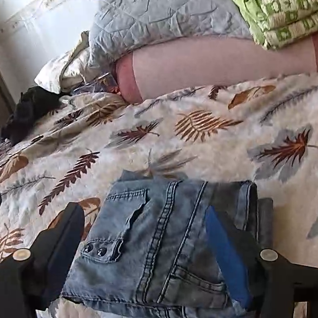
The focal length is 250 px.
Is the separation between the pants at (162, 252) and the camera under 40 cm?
yep
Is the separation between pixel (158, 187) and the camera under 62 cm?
yep
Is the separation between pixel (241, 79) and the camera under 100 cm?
yep
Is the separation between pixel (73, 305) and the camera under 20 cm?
nope
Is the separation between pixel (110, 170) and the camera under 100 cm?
yep
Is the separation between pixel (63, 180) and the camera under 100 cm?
yep
